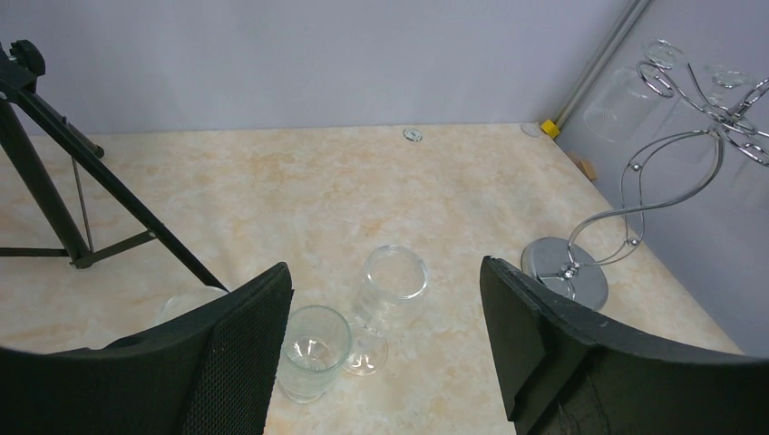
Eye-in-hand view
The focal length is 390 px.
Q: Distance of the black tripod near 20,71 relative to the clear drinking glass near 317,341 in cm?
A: 34.1 cm.
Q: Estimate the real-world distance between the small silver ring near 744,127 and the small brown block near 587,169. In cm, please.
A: 51.7 cm.
